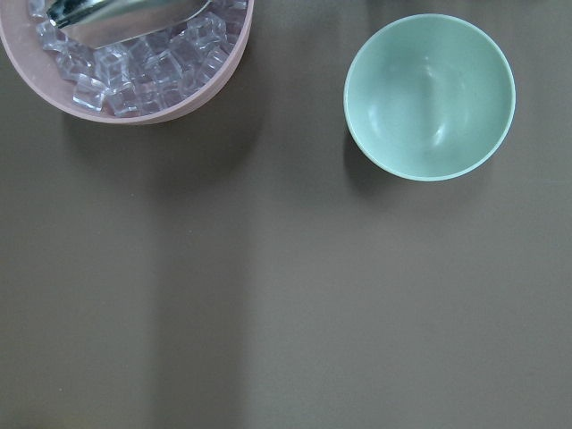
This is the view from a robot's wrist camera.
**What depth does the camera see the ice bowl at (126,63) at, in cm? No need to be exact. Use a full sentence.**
Along the camera's viewing axis, the ice bowl at (126,63) is 35 cm out.

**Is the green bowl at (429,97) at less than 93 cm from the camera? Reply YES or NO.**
YES

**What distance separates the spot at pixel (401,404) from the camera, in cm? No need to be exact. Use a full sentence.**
From where the picture was taken, the spot at pixel (401,404) is about 39 cm away.

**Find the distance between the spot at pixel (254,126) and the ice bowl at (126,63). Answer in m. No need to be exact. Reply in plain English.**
Straight-line distance, the spot at pixel (254,126) to the ice bowl at (126,63): 0.12 m.

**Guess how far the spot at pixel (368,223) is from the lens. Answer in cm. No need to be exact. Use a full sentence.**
From the viewpoint of this photo, the spot at pixel (368,223) is 39 cm away.

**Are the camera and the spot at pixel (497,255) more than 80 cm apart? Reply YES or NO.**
NO

